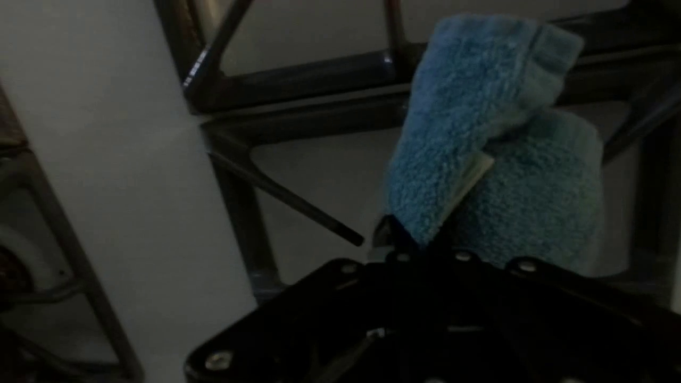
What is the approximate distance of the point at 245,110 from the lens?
0.766 ft

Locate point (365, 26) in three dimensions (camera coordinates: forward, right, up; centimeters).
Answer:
(20.6, 1.2, 8.9)

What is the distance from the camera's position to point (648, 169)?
208mm

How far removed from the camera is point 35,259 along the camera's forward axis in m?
0.333

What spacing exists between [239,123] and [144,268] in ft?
0.541

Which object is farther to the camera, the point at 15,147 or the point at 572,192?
the point at 15,147

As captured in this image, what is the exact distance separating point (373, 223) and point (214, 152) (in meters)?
0.108

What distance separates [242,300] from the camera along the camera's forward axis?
30.4 centimetres

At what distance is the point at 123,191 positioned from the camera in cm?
28.6

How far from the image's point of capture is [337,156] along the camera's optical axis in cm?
24.1

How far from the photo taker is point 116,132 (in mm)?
267

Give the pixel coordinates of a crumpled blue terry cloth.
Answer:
(468, 96)

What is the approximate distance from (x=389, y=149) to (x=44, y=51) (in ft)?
0.760

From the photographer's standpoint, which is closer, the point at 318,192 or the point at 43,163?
the point at 318,192

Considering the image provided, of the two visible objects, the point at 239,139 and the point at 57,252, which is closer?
the point at 239,139

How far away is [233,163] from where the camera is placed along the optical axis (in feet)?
0.733

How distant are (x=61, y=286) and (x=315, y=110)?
25.1cm

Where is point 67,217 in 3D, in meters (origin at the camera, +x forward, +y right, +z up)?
(0.308, -0.217, -0.019)
